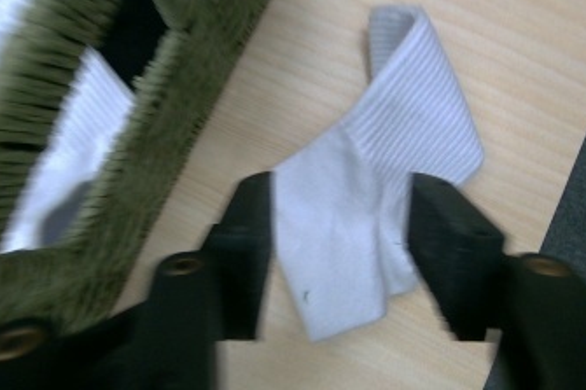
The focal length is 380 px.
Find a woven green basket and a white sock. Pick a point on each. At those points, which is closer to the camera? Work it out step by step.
Woven green basket: pixel (58, 282), depth ≈ 12.4 cm
White sock: pixel (406, 132), depth ≈ 17.6 cm
Comparison: 12.4 < 17.6
Closer: woven green basket
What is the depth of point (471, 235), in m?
0.072
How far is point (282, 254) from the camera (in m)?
0.187
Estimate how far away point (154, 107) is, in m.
0.129
